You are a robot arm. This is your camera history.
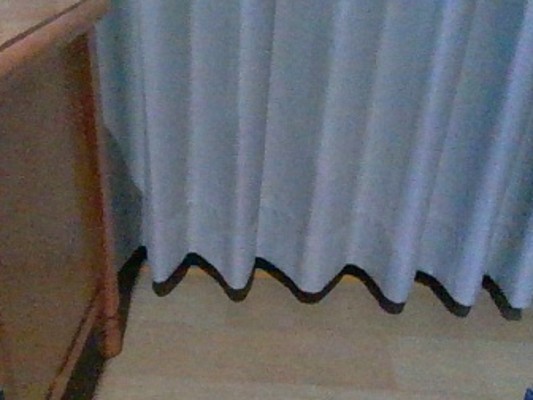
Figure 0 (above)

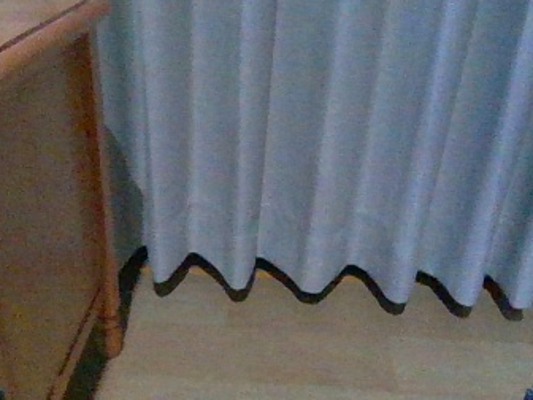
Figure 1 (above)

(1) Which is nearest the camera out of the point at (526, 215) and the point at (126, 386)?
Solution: point at (126, 386)
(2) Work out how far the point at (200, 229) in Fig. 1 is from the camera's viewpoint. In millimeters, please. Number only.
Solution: 1035
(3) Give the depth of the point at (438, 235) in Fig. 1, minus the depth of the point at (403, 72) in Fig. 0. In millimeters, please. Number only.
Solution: 147
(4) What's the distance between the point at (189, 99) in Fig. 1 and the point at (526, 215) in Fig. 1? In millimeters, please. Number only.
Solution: 547
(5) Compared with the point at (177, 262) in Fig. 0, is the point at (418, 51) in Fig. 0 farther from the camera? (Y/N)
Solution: N
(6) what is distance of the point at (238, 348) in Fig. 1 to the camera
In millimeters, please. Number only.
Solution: 948
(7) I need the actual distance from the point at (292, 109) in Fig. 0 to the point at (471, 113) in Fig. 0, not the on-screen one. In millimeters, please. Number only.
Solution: 256
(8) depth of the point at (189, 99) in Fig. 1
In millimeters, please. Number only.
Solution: 937
